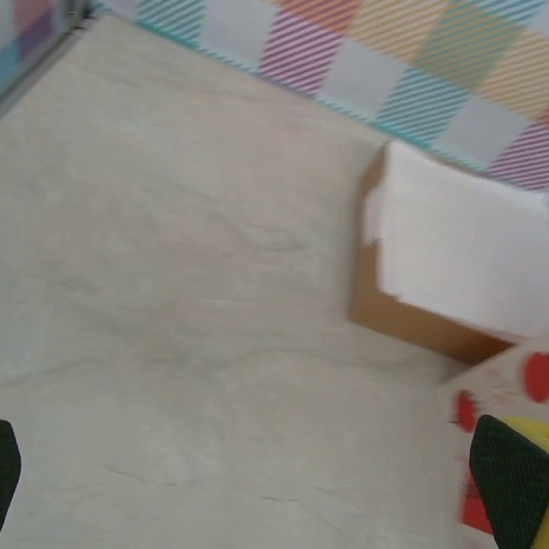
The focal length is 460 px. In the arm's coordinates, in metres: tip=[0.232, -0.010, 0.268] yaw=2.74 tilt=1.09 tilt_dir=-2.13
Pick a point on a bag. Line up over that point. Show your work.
Bag: at (548, 396)
Spot straight below the gripper: (126, 542)
Offset right in the image ≈ 0.255 m
Offset up in the image ≈ 0.080 m
Image right, in the arm's axes = (cos(yaw), sin(yaw)) = (cos(2.74), sin(2.74)) = (-0.920, 0.391)
Image up, in the arm's axes = (-sin(yaw), cos(yaw)) = (-0.391, -0.920)
Move = offset right × image right + offset up × image up = 0.255 × (-0.920, 0.391) + 0.080 × (-0.391, -0.920) = (-0.266, 0.026) m
New position = tip + move = (0.232, -0.010) + (-0.266, 0.026) = (-0.034, 0.016) m
Length of the move = √((-0.266)² + 0.026²) = 0.267 m
Lined up before the move (within 0.02 m)? 0.267 ≥ 0.02, so no
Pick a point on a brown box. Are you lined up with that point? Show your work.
Brown box: at (465, 249)
Spot straight below the gripper: (126, 542)
Offset right in the image ≈ 0.277 m
Offset up in the image ≈ 0.239 m
Image right, in the arm's axes = (cos(yaw), sin(yaw)) = (cos(2.74), sin(2.74)) = (-0.920, 0.391)
Image up, in the arm's axes = (-sin(yaw), cos(yaw)) = (-0.391, -0.920)
Move = offset right × image right + offset up × image up = 0.277 × (-0.920, 0.391) + 0.239 × (-0.391, -0.920) = (-0.348, -0.112) m
New position = tip + move = (0.232, -0.010) + (-0.348, -0.112) = (-0.116, -0.122) m
Length of the move = √((-0.348)² + (-0.112)²) = 0.366 m
Lined up (within 0.02 m)? 0.366 ≥ 0.02, so no
